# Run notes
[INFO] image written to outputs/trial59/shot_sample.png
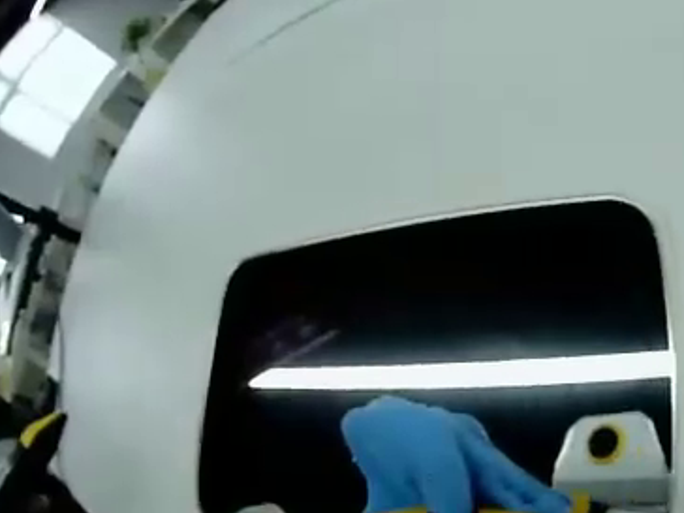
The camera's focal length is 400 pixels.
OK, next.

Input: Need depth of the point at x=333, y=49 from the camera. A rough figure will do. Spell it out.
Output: Three hundred twenty-eight millimetres
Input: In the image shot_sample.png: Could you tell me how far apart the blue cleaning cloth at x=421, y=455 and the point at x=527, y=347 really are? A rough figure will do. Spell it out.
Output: Fifty-five millimetres
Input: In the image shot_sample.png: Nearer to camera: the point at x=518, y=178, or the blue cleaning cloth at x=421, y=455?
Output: The blue cleaning cloth at x=421, y=455
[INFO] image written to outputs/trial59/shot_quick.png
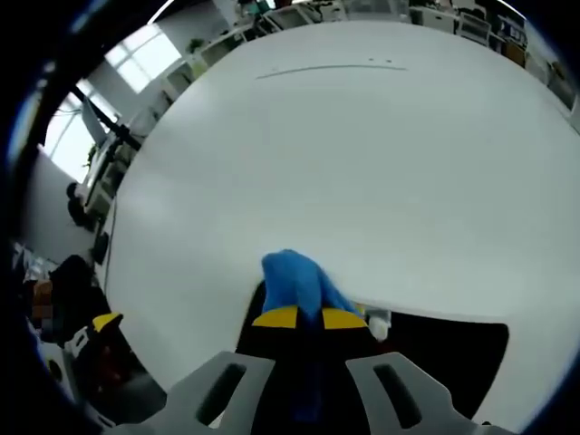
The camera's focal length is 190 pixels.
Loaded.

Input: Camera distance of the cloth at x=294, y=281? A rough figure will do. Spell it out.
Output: One hundred eleven millimetres
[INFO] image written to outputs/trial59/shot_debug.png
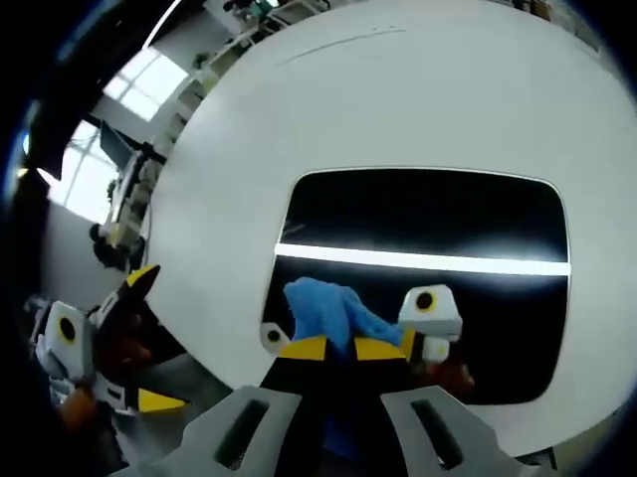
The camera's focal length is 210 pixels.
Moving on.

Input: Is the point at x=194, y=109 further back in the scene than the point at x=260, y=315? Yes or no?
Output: Yes
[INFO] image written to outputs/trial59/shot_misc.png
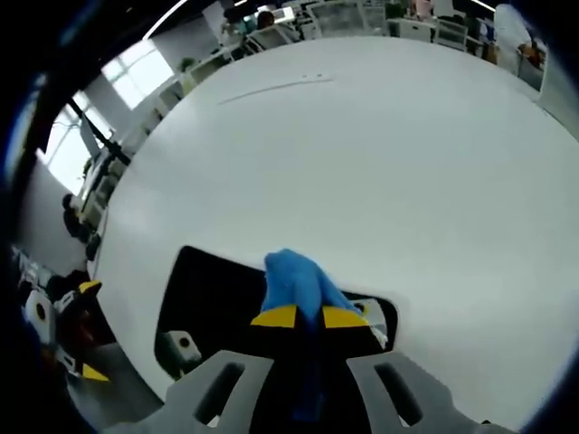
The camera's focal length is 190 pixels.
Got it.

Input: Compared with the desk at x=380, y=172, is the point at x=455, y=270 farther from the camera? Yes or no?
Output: No
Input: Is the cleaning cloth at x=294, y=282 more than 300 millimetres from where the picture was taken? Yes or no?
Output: No
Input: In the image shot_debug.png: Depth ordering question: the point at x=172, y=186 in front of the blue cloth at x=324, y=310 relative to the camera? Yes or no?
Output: No
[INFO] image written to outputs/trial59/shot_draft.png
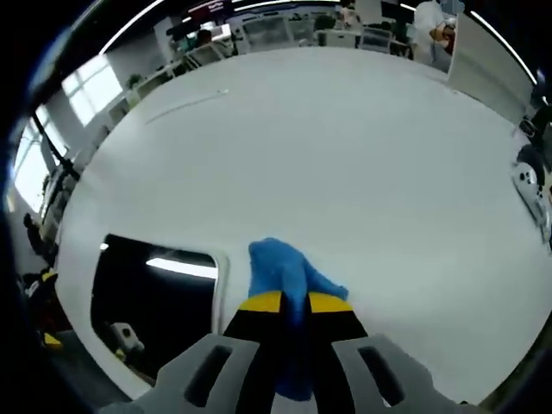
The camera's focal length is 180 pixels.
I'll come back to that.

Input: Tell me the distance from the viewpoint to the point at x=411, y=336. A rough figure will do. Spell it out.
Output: Ninety-two millimetres
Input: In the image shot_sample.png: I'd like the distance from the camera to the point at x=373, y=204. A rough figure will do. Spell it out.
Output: Two hundred five millimetres
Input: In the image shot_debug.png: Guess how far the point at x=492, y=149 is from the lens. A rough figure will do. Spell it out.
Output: One hundred twenty-two millimetres
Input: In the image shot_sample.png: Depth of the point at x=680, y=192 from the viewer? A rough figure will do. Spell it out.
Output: One hundred thirteen millimetres
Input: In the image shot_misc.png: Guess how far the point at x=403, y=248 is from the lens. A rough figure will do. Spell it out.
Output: One hundred thirty-seven millimetres
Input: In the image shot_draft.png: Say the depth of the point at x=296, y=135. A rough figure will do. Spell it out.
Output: Two hundred seventeen millimetres
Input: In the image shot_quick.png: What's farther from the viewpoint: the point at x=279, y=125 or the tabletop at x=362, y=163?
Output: The point at x=279, y=125
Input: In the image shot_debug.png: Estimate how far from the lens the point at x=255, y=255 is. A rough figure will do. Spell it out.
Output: One hundred ninety-five millimetres
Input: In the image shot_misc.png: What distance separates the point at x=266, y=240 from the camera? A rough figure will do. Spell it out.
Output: One hundred seventy-five millimetres
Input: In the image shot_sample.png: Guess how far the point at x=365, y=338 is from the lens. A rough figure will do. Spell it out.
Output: One hundred sixty-six millimetres
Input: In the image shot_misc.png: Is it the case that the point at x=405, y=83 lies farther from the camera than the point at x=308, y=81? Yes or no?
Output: No
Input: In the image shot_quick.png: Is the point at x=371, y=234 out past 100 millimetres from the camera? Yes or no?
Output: Yes
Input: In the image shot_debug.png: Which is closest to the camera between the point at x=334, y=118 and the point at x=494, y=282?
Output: The point at x=494, y=282
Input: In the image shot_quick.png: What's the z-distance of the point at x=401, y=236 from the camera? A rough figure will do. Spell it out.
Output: One hundred thirty-five millimetres
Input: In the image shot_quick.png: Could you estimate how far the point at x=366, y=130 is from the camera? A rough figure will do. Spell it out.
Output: One hundred eighty-two millimetres
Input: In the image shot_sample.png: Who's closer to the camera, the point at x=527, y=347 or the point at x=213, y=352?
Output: The point at x=527, y=347
